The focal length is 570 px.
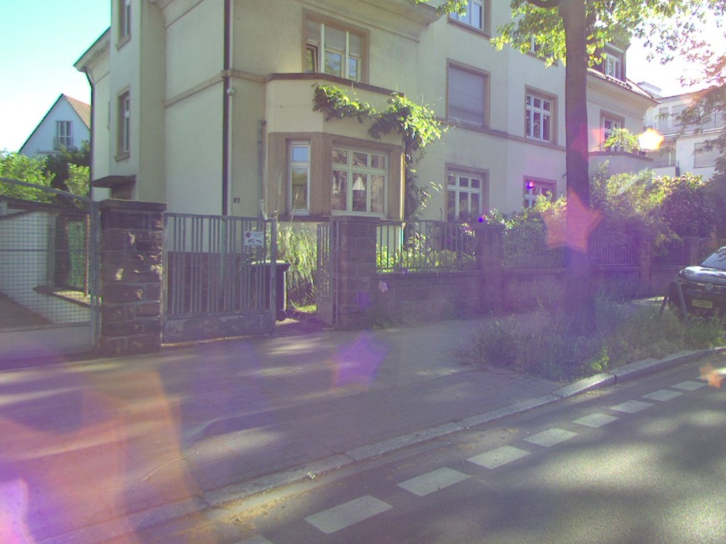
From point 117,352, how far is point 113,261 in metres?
1.05

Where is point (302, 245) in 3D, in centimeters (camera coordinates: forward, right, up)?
(1256, -126, 54)

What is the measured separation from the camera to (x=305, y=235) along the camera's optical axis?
13.3 metres

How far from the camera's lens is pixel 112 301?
7.28 metres

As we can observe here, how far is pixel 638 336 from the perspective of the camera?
8.02m

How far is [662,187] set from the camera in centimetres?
2285

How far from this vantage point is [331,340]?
323 inches

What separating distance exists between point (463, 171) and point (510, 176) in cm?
222

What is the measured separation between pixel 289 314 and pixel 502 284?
432 cm

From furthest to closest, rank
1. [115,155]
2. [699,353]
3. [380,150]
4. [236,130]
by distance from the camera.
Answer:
[115,155] > [380,150] > [236,130] > [699,353]

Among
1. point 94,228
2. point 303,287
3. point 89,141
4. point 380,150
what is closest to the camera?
point 94,228

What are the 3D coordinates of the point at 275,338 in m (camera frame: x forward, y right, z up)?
(8.33, -1.21, -0.90)

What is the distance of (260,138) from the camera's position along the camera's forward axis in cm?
1371

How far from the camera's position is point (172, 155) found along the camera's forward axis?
53.6ft

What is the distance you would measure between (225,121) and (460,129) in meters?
7.76

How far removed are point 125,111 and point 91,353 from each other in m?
12.6

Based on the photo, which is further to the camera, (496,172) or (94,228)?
(496,172)

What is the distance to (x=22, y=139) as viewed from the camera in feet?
184

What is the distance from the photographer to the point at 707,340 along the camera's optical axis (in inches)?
339

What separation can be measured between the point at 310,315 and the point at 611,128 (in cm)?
1900

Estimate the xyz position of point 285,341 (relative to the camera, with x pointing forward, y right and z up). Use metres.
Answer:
(8.01, -1.03, -0.91)
